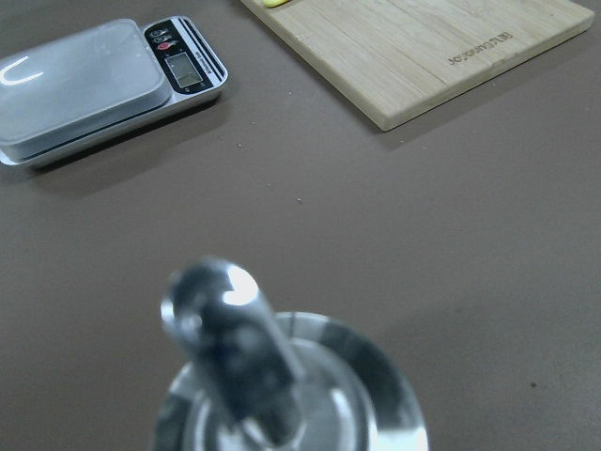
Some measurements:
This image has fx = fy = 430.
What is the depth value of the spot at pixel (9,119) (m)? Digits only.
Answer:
0.358
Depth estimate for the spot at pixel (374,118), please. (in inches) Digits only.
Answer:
14.2
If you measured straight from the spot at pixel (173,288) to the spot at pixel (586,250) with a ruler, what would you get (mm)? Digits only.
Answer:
266
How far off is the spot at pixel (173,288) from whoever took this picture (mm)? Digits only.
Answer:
283
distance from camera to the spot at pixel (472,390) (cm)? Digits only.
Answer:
23.3
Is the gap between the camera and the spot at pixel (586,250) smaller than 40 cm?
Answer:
Yes
